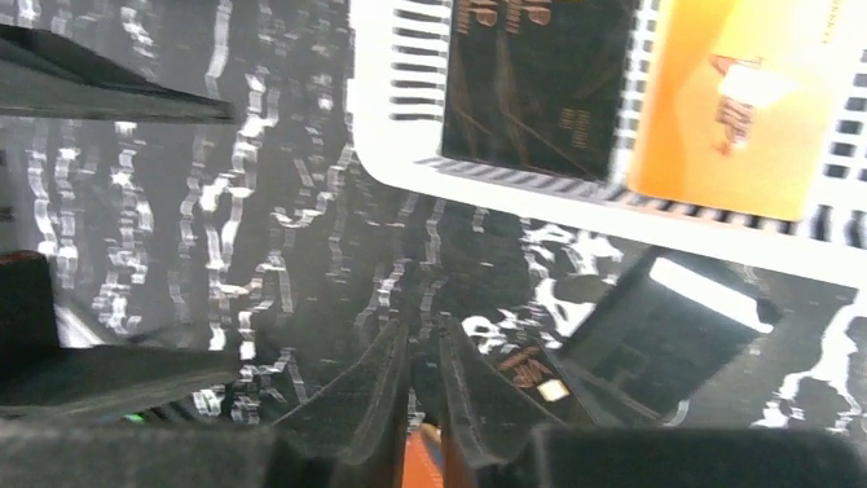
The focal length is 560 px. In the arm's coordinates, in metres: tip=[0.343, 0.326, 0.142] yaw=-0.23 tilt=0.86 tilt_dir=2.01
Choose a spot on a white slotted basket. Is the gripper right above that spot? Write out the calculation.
White slotted basket: pixel (826, 249)
Where the gripper would land: (583, 245)
Error right in the image ≈ 0.087 m
Error up in the image ≈ 0.017 m
Image right, in the arm's axes = (cos(yaw), sin(yaw)) = (cos(-0.23), sin(-0.23)) = (0.974, -0.228)
Image up, in the arm's axes = (-sin(yaw), cos(yaw)) = (0.228, 0.974)
Move = error right × image right + error up × image up = 0.087 × (0.974, -0.228) + 0.017 × (0.228, 0.974) = (0.089, -0.003) m
Goal = tip + move = (0.343, 0.326) + (0.089, -0.003) = (0.432, 0.323) m
Distance to move = √(0.089² + (-0.003)²) = 0.089 m
Lined up (within 0.02 m)? 0.089 ≥ 0.02, so no
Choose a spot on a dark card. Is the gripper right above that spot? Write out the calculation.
Dark card: pixel (544, 7)
Where the gripper would land: (583, 245)
Error right in the image ≈ -0.019 m
Error up in the image ≈ 0.099 m
Image right, in the arm's axes = (cos(yaw), sin(yaw)) = (cos(-0.23), sin(-0.23)) = (0.974, -0.228)
Image up, in the arm's axes = (-sin(yaw), cos(yaw)) = (0.228, 0.974)
Move = error right × image right + error up × image up = -0.019 × (0.974, -0.228) + 0.099 × (0.228, 0.974) = (0.004, 0.101) m
Goal = tip + move = (0.343, 0.326) + (0.004, 0.101) = (0.347, 0.427) m
Distance to move = √(0.004² + 0.101²) = 0.101 m
Lined up (within 0.02 m)? 0.101 ≥ 0.02, so no
